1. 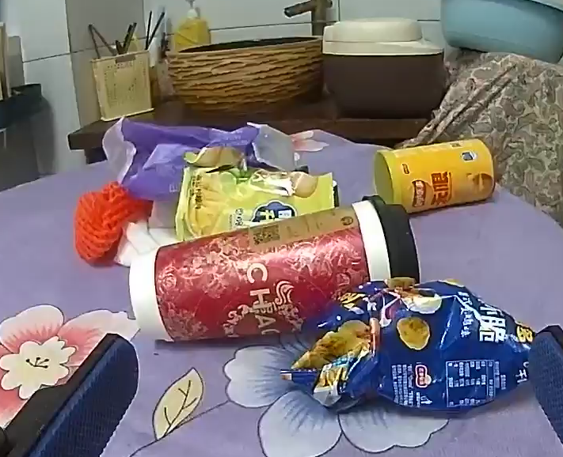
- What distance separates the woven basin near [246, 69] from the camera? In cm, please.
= 93.7
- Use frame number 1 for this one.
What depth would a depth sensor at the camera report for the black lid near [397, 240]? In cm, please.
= 28.4
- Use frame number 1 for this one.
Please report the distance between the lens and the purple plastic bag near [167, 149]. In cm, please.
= 40.1
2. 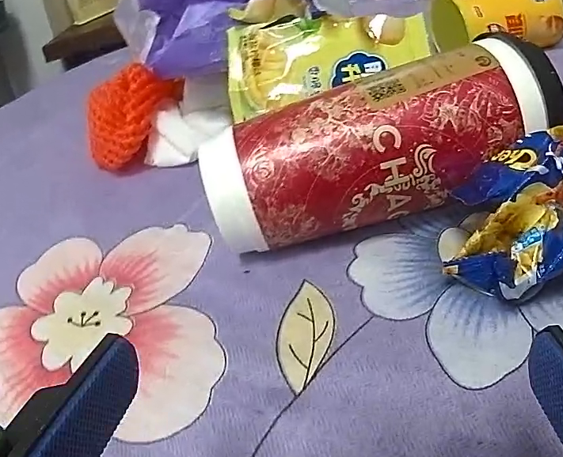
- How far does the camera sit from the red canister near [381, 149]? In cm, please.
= 20.8
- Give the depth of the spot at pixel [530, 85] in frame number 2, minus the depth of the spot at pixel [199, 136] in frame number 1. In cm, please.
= -21.0
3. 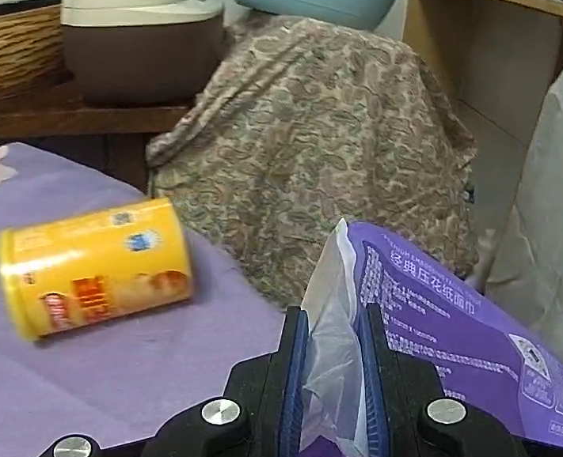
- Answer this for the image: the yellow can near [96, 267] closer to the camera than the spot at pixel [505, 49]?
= Yep
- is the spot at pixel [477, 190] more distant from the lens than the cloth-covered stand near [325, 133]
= Yep
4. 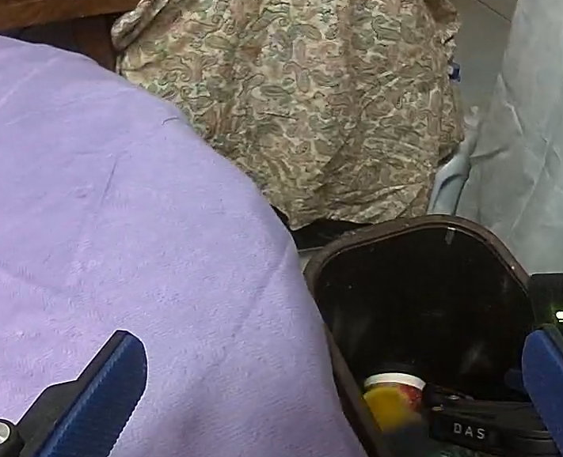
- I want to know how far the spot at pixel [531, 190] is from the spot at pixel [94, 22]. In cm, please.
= 62.9
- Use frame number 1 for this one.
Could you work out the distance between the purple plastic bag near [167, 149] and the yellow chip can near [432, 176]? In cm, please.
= 24.4
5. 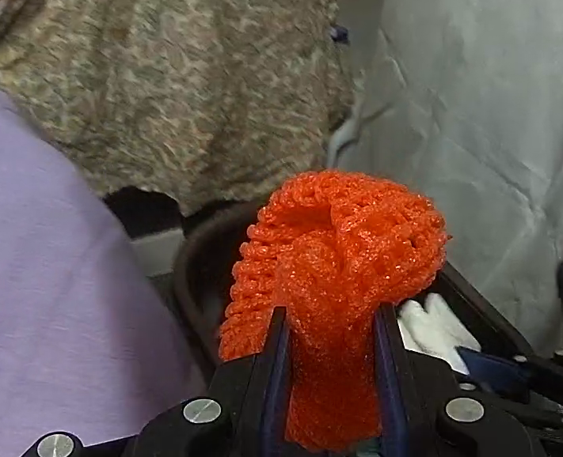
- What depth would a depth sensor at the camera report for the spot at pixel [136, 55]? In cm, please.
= 64.0
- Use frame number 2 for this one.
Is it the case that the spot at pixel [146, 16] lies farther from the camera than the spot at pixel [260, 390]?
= Yep
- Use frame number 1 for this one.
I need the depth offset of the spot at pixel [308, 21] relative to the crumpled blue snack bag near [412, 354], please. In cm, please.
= 101.7
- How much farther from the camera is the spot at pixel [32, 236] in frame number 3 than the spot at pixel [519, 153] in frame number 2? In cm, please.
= 6.2
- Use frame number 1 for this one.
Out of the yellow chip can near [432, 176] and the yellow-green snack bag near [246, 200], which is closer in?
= yellow-green snack bag
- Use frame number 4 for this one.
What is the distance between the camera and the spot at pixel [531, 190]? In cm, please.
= 51.6
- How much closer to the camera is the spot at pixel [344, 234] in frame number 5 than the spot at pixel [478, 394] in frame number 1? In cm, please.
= 11.4
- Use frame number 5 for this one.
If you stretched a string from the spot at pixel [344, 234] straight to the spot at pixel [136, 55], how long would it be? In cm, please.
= 62.1
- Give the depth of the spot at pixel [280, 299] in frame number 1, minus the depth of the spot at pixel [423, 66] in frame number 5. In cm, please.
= -19.4
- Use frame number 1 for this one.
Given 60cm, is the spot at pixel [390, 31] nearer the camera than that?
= Nope
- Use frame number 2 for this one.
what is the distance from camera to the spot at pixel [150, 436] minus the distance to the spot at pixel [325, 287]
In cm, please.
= -4.7
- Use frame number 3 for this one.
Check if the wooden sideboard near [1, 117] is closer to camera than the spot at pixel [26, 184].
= Nope
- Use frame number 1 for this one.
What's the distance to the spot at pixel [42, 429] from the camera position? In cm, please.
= 7.7
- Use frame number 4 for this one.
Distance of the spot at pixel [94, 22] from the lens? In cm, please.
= 62.0
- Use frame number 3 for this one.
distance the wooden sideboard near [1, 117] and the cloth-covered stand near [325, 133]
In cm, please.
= 50.3
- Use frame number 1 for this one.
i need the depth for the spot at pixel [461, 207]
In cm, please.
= 46.7
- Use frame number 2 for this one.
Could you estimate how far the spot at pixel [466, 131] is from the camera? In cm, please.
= 20.4
